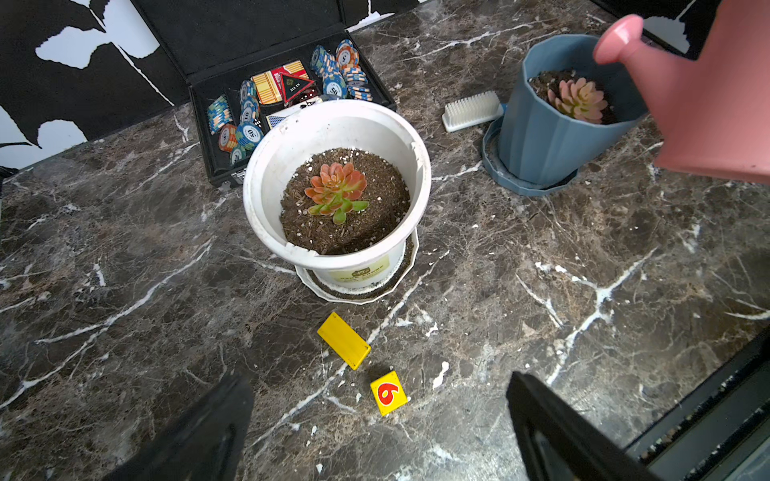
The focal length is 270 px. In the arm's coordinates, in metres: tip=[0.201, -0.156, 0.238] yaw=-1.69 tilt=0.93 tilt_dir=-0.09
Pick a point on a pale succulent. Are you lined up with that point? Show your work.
Pale succulent: pixel (581, 102)
Where the gripper would land if lowered straight down: (385, 378)
Error right in the image ≈ 0.229 m
Error up in the image ≈ 0.263 m
Image right, in the arm's axes = (cos(yaw), sin(yaw)) = (cos(-1.69), sin(-1.69)) = (-0.119, -0.993)
Image up, in the arm's axes = (-sin(yaw), cos(yaw)) = (0.993, -0.119)
Move = error right × image right + error up × image up = 0.229 × (-0.119, -0.993) + 0.263 × (0.993, -0.119) = (0.234, -0.259) m
New position = tip + move = (0.201, -0.156) + (0.234, -0.259) = (0.435, -0.415) m
Length of the move = √(0.234² + (-0.259)²) = 0.349 m
Lined up (within 0.02 m)? 0.349 ≥ 0.02, so no
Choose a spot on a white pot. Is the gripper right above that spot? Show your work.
White pot: pixel (351, 124)
Where the gripper would land if lowered straight down: (385, 378)
Error right in the image ≈ -0.031 m
Error up in the image ≈ 0.222 m
Image right, in the arm's axes = (cos(yaw), sin(yaw)) = (cos(-1.69), sin(-1.69)) = (-0.119, -0.993)
Image up, in the arm's axes = (-sin(yaw), cos(yaw)) = (0.993, -0.119)
Move = error right × image right + error up × image up = -0.031 × (-0.119, -0.993) + 0.222 × (0.993, -0.119) = (0.224, 0.004) m
New position = tip + move = (0.201, -0.156) + (0.224, 0.004) = (0.425, -0.152) m
Length of the move = √(0.224² + 0.004²) = 0.224 m
Lined up (within 0.02 m)? 0.224 ≥ 0.02, so no
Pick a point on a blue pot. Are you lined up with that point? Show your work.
Blue pot: pixel (549, 142)
Where the gripper would land if lowered straight down: (385, 378)
Error right in the image ≈ 0.187 m
Error up in the image ≈ 0.220 m
Image right, in the arm's axes = (cos(yaw), sin(yaw)) = (cos(-1.69), sin(-1.69)) = (-0.119, -0.993)
Image up, in the arm's axes = (-sin(yaw), cos(yaw)) = (0.993, -0.119)
Move = error right × image right + error up × image up = 0.187 × (-0.119, -0.993) + 0.220 × (0.993, -0.119) = (0.196, -0.212) m
New position = tip + move = (0.201, -0.156) + (0.196, -0.212) = (0.397, -0.368) m
Length of the move = √(0.196² + (-0.212)²) = 0.289 m
Lined up (within 0.02 m)? 0.289 ≥ 0.02, so no
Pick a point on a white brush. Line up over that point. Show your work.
White brush: pixel (477, 109)
Where the gripper would land if lowered straight down: (385, 378)
Error right in the image ≈ 0.144 m
Error up in the image ≈ 0.339 m
Image right, in the arm's axes = (cos(yaw), sin(yaw)) = (cos(-1.69), sin(-1.69)) = (-0.119, -0.993)
Image up, in the arm's axes = (-sin(yaw), cos(yaw)) = (0.993, -0.119)
Move = error right × image right + error up × image up = 0.144 × (-0.119, -0.993) + 0.339 × (0.993, -0.119) = (0.319, -0.183) m
New position = tip + move = (0.201, -0.156) + (0.319, -0.183) = (0.520, -0.339) m
Length of the move = √(0.319² + (-0.183)²) = 0.368 m
Lined up already (within 0.02 m)? 0.368 ≥ 0.02, so no
